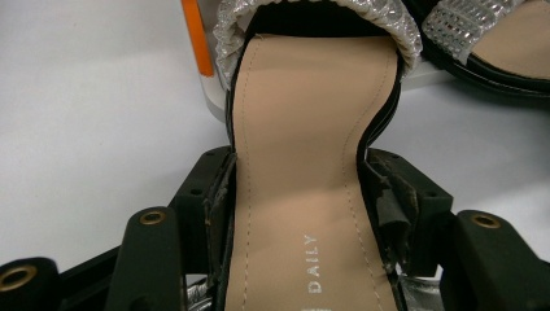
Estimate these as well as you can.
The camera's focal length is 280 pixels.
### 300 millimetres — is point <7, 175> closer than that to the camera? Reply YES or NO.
YES

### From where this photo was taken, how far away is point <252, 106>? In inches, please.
Looks like 4.3 inches.

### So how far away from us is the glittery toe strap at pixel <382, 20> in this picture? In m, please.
About 0.105 metres from the camera.

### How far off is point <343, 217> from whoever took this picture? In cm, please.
8.4 centimetres from the camera.

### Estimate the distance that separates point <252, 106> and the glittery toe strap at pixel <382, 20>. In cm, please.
Estimated: 5.8 centimetres.

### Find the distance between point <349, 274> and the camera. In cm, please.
I'd estimate 7.3 centimetres.

